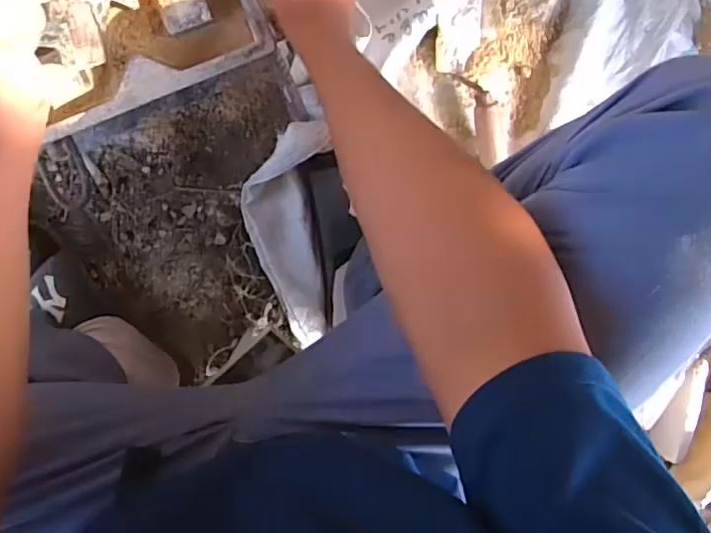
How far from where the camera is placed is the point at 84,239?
626 mm

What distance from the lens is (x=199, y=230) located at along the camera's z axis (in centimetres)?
65.3

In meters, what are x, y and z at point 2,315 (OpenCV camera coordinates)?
(-0.196, 0.033, 0.306)

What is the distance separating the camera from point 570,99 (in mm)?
677

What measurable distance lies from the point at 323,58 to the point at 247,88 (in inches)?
8.79

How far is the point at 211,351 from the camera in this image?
2.237 feet

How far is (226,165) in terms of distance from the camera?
25.00 inches

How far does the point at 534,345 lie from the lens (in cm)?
29.1

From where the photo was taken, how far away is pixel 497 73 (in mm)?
673

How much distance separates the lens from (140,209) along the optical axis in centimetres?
63.4

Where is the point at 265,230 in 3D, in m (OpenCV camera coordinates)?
(-0.096, -0.038, 0.645)

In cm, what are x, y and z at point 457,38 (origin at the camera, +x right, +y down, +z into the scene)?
(12.1, -23.5, 62.7)

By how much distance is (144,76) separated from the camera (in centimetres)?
46.2

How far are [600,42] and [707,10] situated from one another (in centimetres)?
22.8
